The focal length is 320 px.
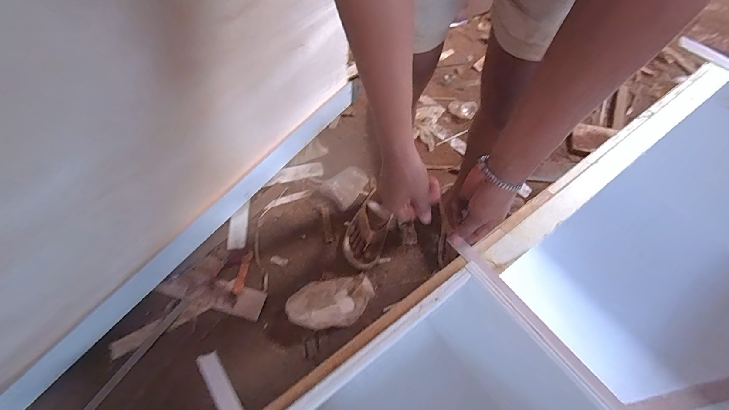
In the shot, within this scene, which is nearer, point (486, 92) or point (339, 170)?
point (486, 92)

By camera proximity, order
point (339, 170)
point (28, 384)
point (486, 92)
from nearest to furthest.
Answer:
1. point (486, 92)
2. point (28, 384)
3. point (339, 170)

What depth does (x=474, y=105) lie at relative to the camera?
4.020ft

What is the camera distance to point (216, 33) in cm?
58.8

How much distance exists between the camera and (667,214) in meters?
1.250

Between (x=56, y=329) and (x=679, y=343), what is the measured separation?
1577mm

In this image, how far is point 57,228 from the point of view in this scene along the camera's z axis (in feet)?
1.823

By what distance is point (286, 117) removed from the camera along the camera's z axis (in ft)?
3.025

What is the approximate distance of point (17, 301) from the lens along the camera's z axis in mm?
569

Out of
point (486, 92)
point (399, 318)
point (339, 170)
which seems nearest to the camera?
point (399, 318)

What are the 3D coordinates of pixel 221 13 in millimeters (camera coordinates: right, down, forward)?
(-254, -338, 569)

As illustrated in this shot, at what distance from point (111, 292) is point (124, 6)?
2.016 feet

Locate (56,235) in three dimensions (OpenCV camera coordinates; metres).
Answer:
(-0.535, 0.052, 0.560)

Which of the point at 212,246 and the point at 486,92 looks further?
the point at 212,246

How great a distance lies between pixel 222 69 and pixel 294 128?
0.367 m

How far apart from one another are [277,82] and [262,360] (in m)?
0.687

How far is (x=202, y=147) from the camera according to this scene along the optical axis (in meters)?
0.729

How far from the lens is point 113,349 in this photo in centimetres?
80.7

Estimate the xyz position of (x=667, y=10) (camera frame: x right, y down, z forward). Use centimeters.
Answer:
(23.6, -15.1, 24.9)

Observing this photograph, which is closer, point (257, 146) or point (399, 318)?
point (399, 318)

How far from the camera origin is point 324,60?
0.911m

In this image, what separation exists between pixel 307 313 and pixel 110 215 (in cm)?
46.4

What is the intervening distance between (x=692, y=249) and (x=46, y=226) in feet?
5.941
